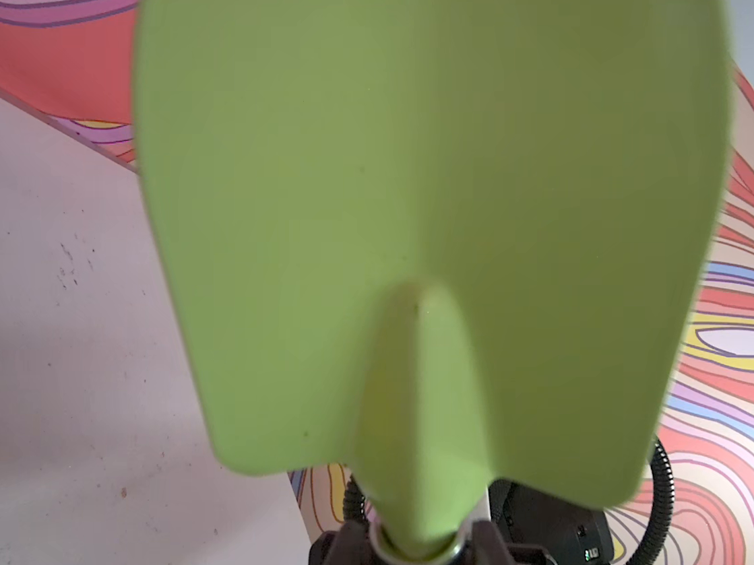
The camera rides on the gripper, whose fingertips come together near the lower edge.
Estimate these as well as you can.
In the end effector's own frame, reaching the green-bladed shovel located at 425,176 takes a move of 0 inches right, 3 inches up and 0 inches back.
